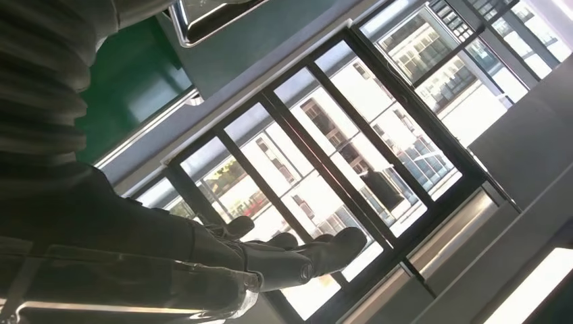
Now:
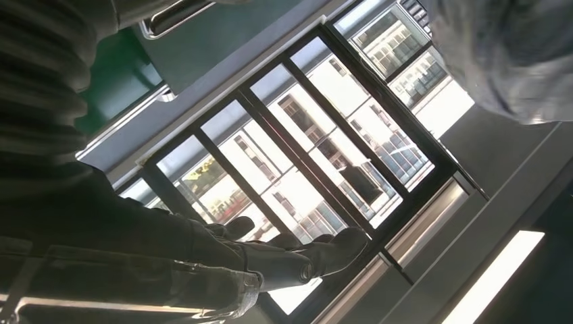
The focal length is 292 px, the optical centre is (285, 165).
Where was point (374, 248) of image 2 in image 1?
[395, 257]
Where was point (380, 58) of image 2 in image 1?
[406, 61]
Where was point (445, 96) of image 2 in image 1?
[474, 102]
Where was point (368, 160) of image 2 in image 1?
[391, 165]
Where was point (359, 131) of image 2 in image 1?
[382, 136]
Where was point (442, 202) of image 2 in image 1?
[469, 212]
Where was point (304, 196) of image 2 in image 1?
[323, 199]
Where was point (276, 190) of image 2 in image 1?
[295, 193]
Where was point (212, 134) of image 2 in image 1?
[234, 136]
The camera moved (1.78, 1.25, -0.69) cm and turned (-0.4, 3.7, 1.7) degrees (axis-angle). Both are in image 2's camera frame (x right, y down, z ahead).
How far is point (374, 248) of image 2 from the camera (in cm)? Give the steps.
Same point in image 1: (395, 257)
Lens distortion: small
Without the rotation = (395, 257) rotated by (0.4, -3.7, -1.7) degrees = (376, 250)
Parallax in x = 376 - 374 = 2 px, too small to triangulate
Depth ≈ 285.7 cm
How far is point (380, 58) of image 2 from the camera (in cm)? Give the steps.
Same point in image 1: (406, 61)
Lens distortion: small
Without the rotation = (406, 61) rotated by (0.4, -3.7, -1.7) degrees = (382, 58)
Parallax in x = 382 - 380 = 2 px, too small to triangulate
Depth ≈ 300.6 cm
